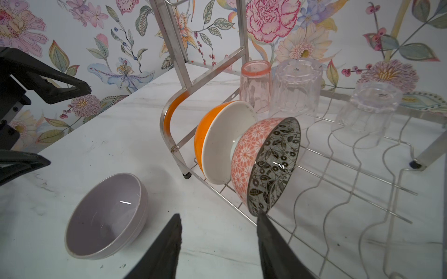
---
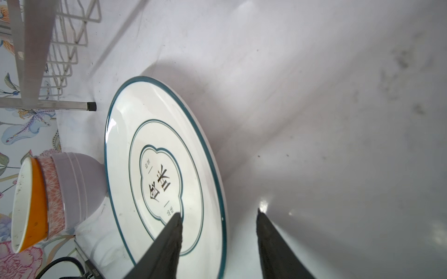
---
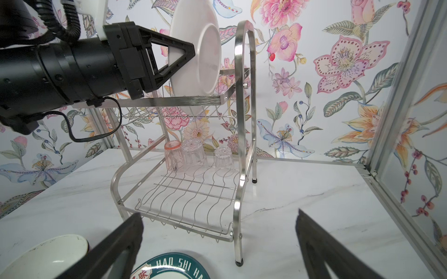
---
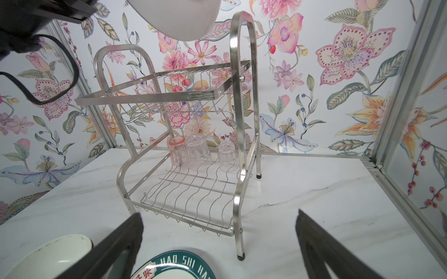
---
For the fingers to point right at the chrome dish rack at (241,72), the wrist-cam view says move up.
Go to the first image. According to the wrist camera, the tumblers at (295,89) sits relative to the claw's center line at 3.5 centimetres up.
